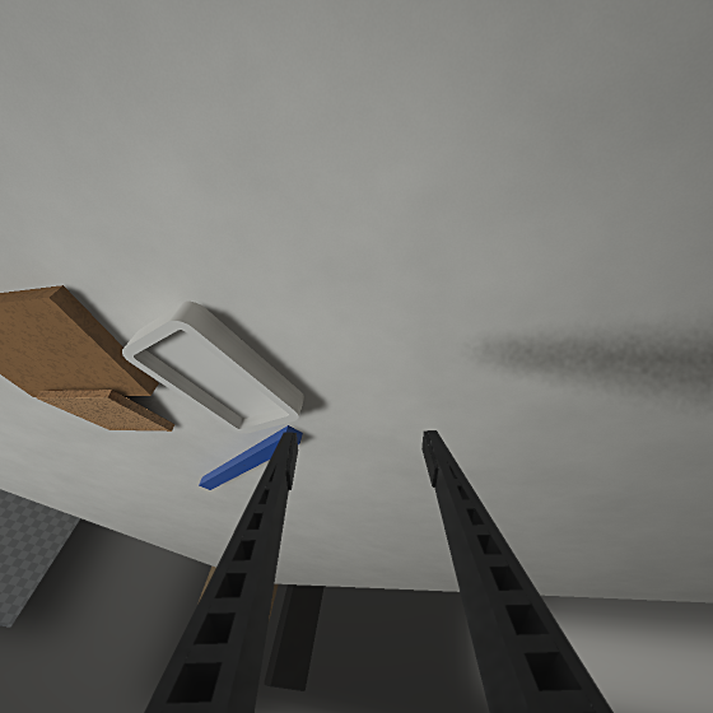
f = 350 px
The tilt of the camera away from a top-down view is 48°.
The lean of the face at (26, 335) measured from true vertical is 90°.
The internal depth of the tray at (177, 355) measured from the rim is 10mm.
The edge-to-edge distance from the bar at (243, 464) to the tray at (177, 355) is 23mm.
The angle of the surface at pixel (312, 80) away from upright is 90°.
